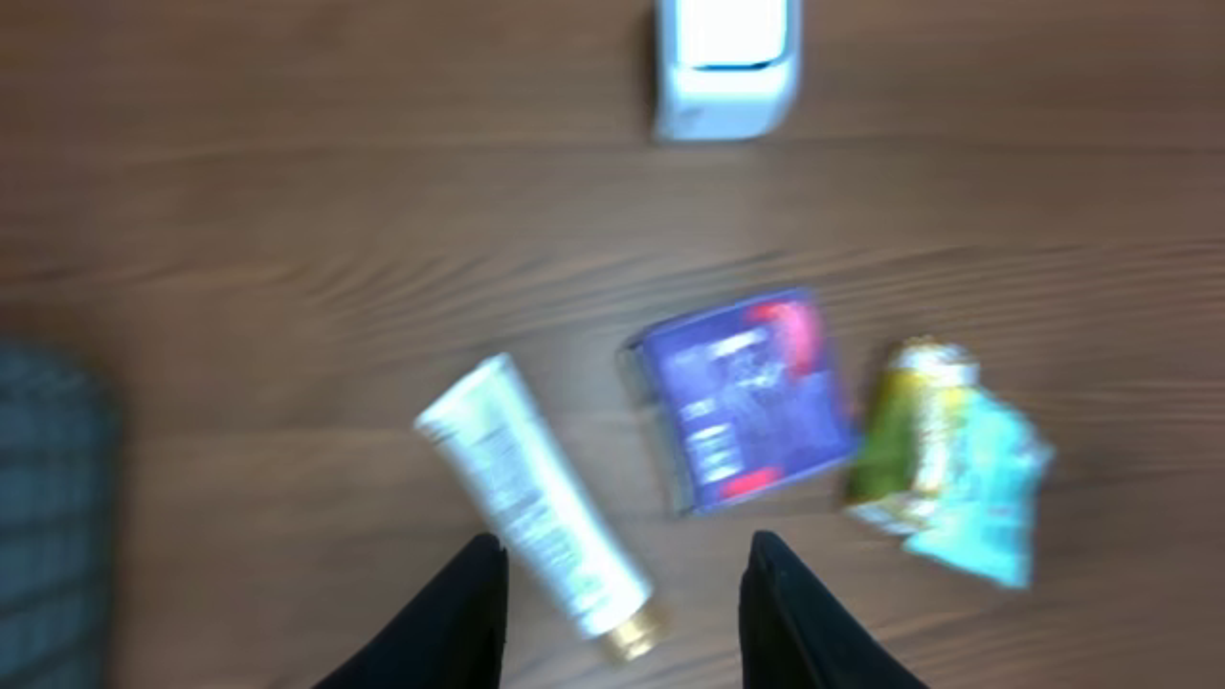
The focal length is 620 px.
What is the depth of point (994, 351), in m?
0.501
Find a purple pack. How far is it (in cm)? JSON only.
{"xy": [737, 360], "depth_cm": 41.3}
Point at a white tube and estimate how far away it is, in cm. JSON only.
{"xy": [483, 423], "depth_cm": 42.1}
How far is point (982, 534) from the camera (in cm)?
45.1
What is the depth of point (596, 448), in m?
0.455
